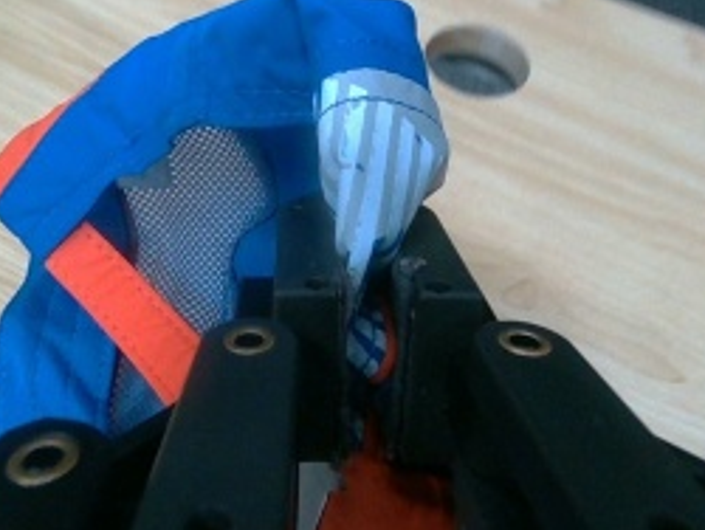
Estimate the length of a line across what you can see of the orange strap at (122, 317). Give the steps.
Physical size: about 1.1 cm
Edges: (106, 332), (153, 291)
Apparent size = sqrt((153 - 106)^2 + (332 - 291)^2) = 62 px
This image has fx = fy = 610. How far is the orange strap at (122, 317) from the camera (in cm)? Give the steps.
Depth = focal length * physical size / apparent size = 610 * 1.1 / 62 = 10.8 cm
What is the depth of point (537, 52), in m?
0.295
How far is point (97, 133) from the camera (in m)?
0.118
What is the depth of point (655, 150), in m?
0.262
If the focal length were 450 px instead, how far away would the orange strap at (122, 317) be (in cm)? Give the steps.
Depth = focal length * physical size / apparent size = 450 * 1.1 / 62 = 8.0 cm
